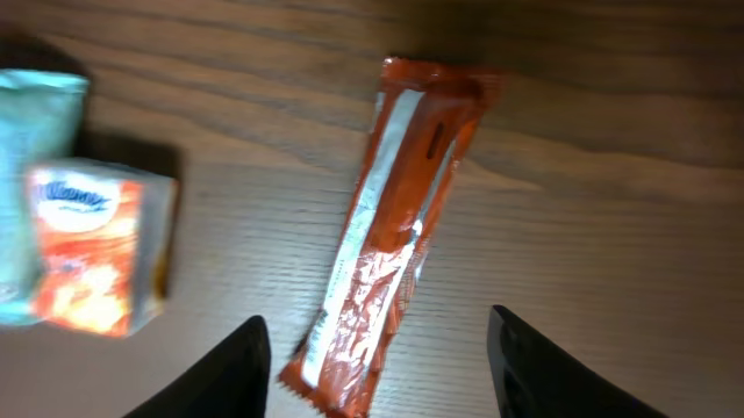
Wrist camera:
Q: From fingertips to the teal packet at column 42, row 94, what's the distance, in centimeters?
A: 18.1 cm
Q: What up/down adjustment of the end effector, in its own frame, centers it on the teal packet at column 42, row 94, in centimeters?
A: 4.8 cm up
